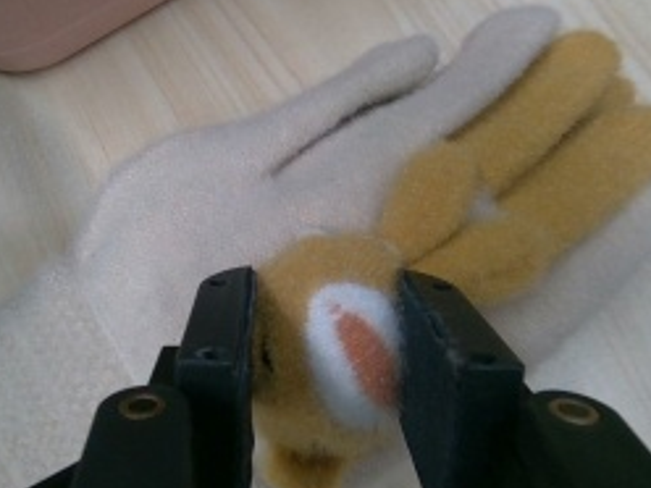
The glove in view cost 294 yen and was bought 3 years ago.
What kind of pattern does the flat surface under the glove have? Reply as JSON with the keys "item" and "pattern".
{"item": "surface", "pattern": "light wood grain"}
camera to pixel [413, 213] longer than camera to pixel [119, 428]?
Yes.
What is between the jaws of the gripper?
The head of a fuzzy tan toy animal
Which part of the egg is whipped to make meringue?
The egg white
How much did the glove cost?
294 yen
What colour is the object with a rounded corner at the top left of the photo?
Dusty pink
